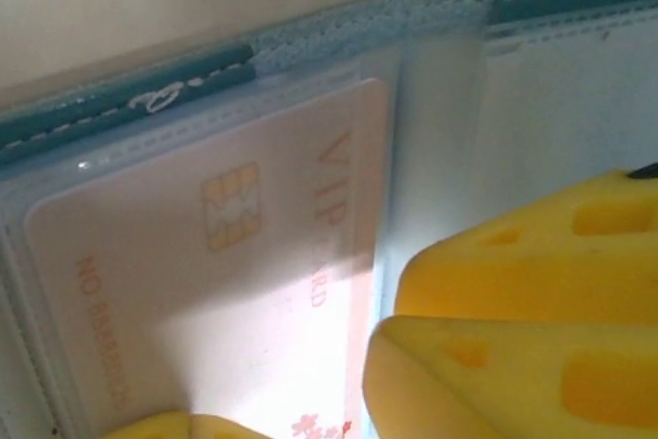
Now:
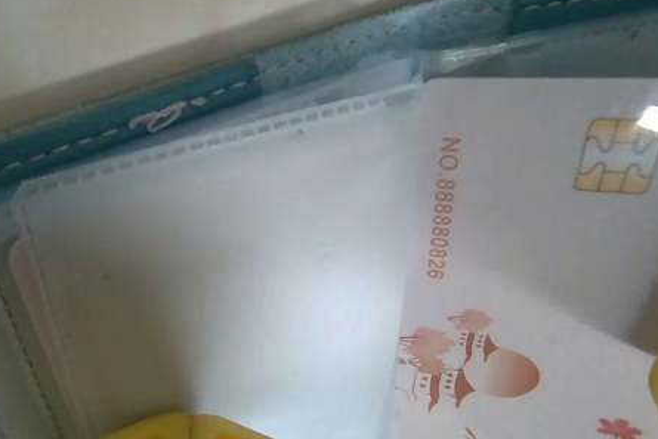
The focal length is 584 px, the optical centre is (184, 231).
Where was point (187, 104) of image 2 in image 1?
moved
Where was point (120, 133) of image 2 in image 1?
moved
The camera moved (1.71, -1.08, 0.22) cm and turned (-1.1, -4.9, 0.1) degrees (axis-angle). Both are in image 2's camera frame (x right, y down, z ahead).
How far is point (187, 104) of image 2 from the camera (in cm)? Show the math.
Match in image 1: it moved, so can't triangulate
Depth by eye ≈ 7.4 cm
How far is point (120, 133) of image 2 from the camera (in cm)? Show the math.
Match in image 1: it moved, so can't triangulate
Depth by eye ≈ 7.2 cm
